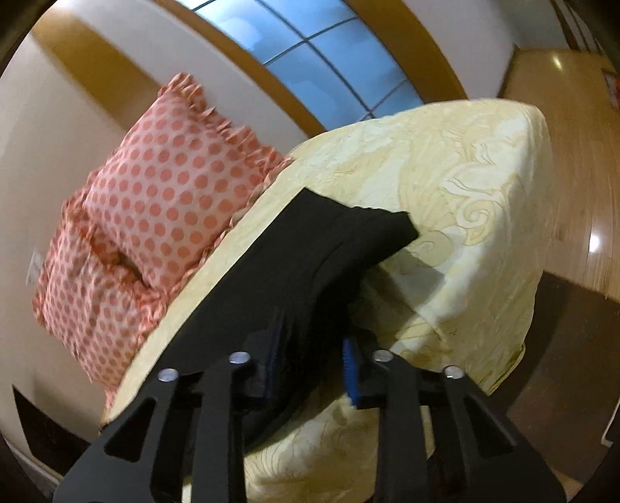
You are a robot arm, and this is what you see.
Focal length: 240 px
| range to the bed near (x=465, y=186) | 12 cm |
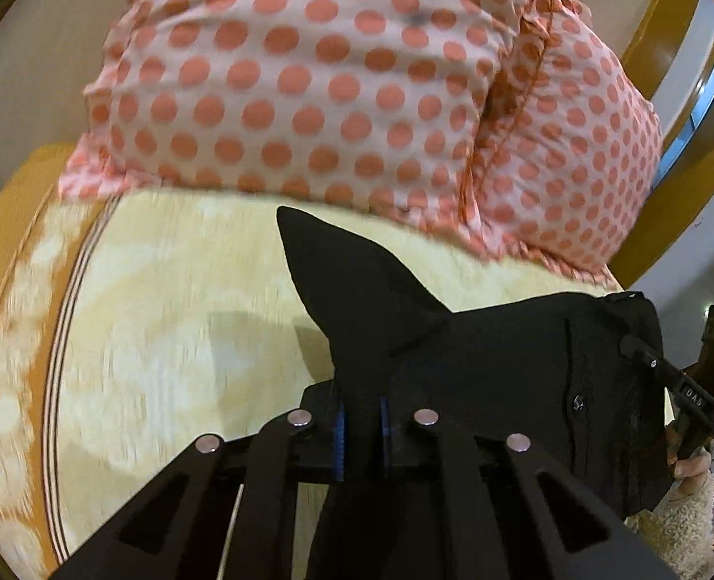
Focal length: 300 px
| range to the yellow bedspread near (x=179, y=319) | 19 cm |
